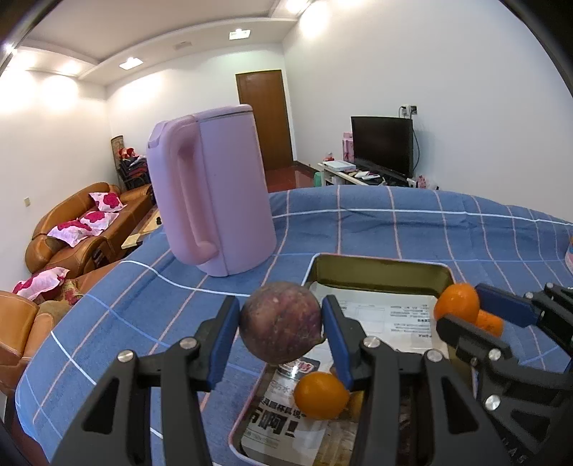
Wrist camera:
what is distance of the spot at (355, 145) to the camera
182.4 cm
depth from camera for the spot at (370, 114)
167.0 cm
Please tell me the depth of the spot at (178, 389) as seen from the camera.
5.1 cm
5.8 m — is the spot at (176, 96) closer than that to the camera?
yes
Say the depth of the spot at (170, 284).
27.3 cm
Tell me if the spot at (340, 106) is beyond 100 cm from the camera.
yes
